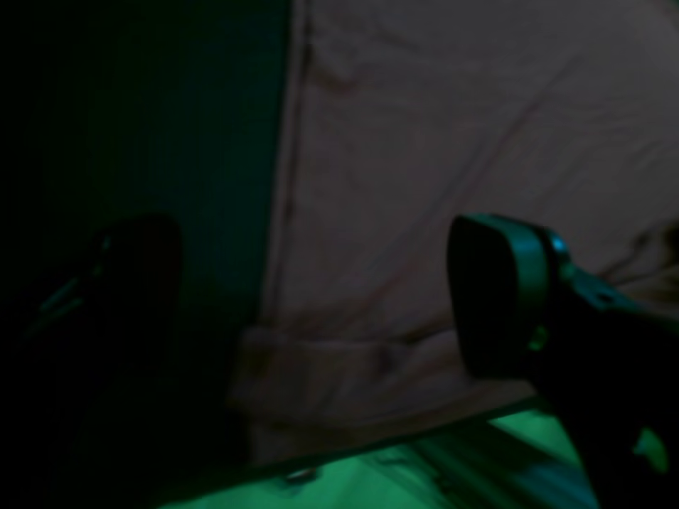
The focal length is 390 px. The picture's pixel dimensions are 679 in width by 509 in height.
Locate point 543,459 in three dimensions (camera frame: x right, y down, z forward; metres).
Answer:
(0.187, 0.188, 0.358)

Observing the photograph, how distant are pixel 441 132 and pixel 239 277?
155 mm

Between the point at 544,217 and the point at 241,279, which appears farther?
the point at 544,217

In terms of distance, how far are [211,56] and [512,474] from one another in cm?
40.3

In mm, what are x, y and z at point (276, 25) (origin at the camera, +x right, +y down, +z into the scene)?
(-33, -119, 199)

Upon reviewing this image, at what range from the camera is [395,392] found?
225mm

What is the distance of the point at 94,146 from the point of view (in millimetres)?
165

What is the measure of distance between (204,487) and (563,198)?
0.310 m

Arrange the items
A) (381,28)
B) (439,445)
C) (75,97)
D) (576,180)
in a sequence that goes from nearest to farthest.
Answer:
(75,97) → (381,28) → (576,180) → (439,445)

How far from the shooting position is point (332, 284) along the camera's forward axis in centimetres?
21.2

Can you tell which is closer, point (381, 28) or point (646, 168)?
point (381, 28)

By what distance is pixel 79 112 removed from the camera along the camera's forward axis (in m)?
0.162

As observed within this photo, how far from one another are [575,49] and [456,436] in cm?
37.1

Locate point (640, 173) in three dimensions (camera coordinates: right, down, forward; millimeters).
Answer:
(269, -72, 355)

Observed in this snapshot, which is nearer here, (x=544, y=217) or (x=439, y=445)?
(x=544, y=217)

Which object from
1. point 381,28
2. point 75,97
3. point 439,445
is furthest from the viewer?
point 439,445

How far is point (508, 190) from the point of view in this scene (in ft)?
0.906

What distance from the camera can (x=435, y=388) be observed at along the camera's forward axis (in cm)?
23.8

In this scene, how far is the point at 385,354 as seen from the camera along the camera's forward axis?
224mm

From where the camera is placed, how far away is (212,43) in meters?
0.186

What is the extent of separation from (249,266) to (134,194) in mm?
63

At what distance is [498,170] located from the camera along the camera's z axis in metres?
0.272

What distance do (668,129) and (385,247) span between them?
0.342m
